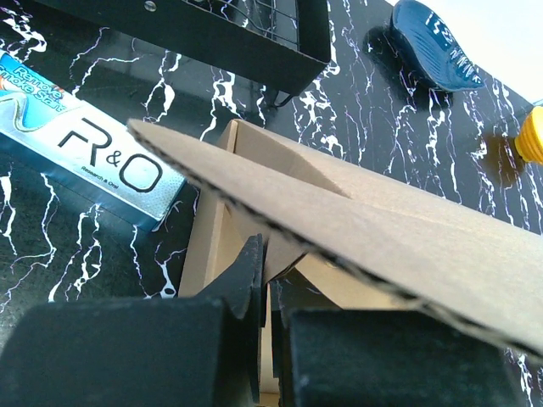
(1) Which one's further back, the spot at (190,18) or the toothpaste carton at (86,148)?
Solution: The spot at (190,18)
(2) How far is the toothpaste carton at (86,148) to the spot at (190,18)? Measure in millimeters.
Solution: 123 millimetres
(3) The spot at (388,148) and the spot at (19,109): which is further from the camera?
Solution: The spot at (388,148)
